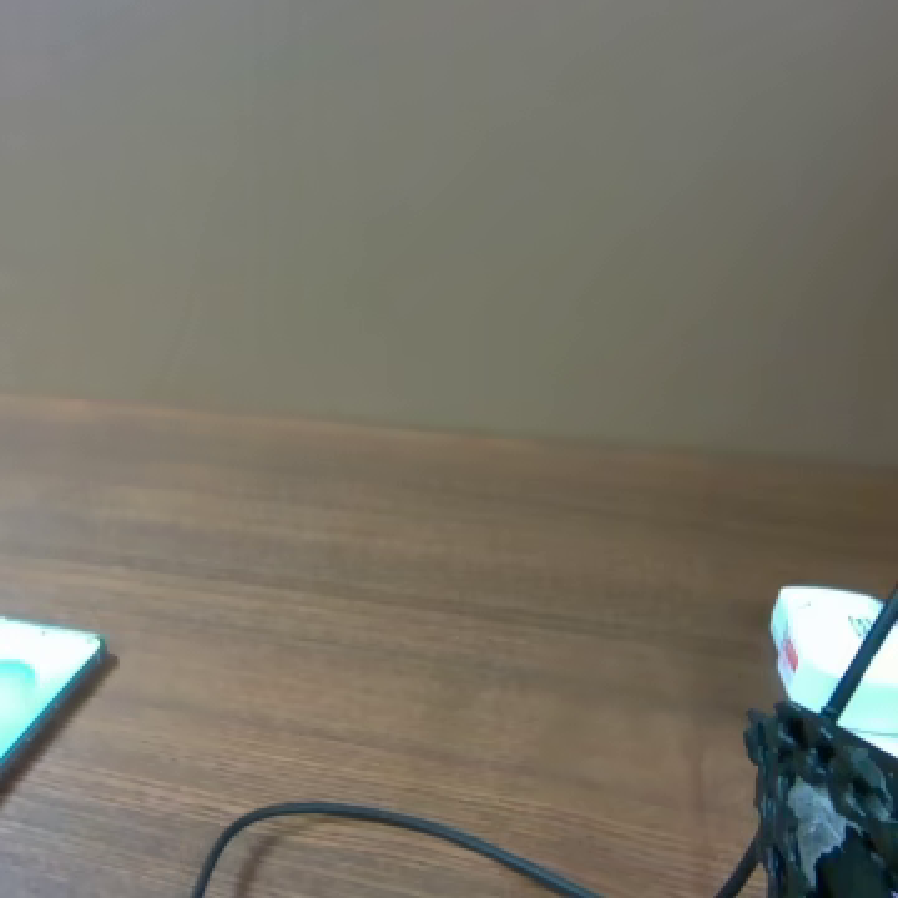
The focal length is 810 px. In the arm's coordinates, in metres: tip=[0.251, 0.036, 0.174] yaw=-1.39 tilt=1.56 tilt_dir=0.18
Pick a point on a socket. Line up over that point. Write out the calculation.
Socket: at (891, 662)
Where the gripper would land: below the picture
Offset right in the picture ≈ 0.199 m
Offset up in the picture ≈ 0.174 m
Picture right, in the arm's axes = (cos(yaw), sin(yaw)) = (cos(-1.39), sin(-1.39)) = (0.180, -0.984)
Picture up, in the arm's axes = (-sin(yaw), cos(yaw)) = (0.984, 0.180)
Move = offset right * picture right + offset up * picture up = 0.199 * (0.180, -0.984) + 0.174 * (0.984, 0.180) = (0.207, -0.164) m
New position = tip + move = (0.251, 0.036) + (0.207, -0.164) = (0.458, -0.128) m
Length of the move = sqrt(0.207^2 + (-0.164)^2) = 0.264 m
Already lined up (within 0.02 m)? 0.264 >= 0.02, so no
